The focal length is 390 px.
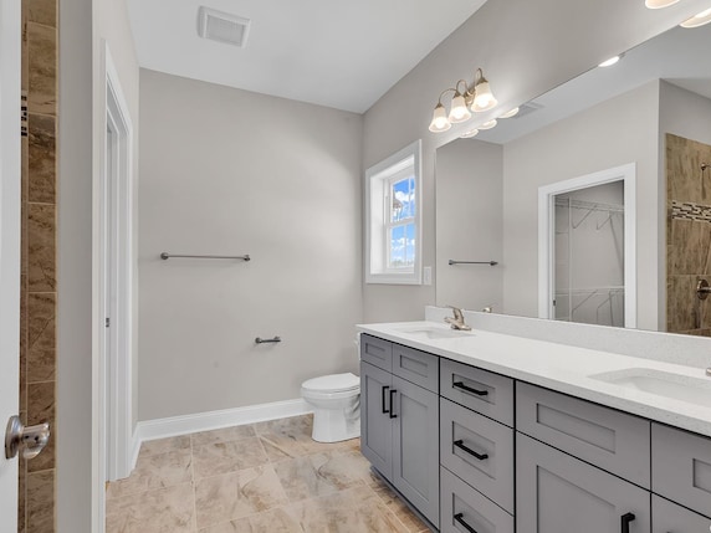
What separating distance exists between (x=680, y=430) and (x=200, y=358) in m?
2.71

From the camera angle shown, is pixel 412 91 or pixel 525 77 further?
pixel 412 91

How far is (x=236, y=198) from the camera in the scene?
294 centimetres

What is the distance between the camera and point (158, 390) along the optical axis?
2.68 meters

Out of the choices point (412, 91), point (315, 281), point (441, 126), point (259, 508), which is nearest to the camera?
point (259, 508)

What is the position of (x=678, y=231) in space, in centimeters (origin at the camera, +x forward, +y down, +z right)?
(131, -12, 108)

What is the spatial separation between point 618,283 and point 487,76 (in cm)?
127

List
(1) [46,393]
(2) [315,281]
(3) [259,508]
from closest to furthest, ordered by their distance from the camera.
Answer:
1. (1) [46,393]
2. (3) [259,508]
3. (2) [315,281]

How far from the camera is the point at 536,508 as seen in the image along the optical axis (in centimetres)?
113

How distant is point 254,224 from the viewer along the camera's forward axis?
118 inches

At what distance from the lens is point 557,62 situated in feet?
5.64

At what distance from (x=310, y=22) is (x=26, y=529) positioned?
259cm

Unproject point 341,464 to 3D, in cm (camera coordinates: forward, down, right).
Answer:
(229, 118, -9)

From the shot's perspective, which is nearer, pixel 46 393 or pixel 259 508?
pixel 46 393

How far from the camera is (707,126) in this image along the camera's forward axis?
125 cm

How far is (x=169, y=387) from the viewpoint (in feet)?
8.90

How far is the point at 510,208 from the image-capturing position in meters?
1.99

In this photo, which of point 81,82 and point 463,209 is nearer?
point 81,82

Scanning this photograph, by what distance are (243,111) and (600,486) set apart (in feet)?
10.0

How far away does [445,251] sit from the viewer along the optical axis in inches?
94.0

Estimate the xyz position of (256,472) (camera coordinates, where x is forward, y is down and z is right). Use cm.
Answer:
(220, 118, -57)

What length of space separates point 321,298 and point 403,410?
156 cm

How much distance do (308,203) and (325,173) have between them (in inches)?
11.9
